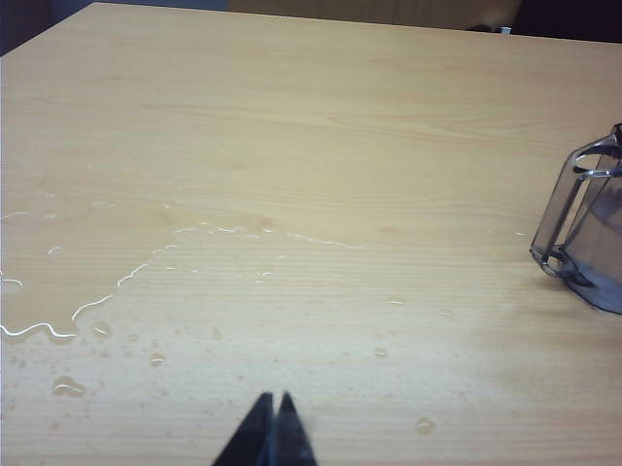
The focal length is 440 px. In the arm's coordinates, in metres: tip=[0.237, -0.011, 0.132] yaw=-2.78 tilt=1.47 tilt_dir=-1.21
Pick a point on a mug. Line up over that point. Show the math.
Mug: pixel (585, 234)
Spot straight below the gripper: below the picture
Offset right in the picture ≈ 0.178 m
Offset up in the picture ≈ 0.176 m
Picture right, in the arm's axes = (cos(yaw), sin(yaw)) = (cos(-2.78), sin(-2.78)) = (-0.935, -0.354)
Picture up, in the arm's axes = (-sin(yaw), cos(yaw)) = (0.354, -0.935)
Move = offset right × picture right + offset up × picture up = 0.178 × (-0.935, -0.354) + 0.176 × (0.354, -0.935) = (-0.104, -0.228) m
Target = tip + move = (0.237, -0.011) + (-0.104, -0.228) = (0.133, -0.239) m
Distance to move = √((-0.104)² + (-0.228)²) = 0.251 m
Lined up before moving (within 0.02 m)? 0.251 ≥ 0.02, so no
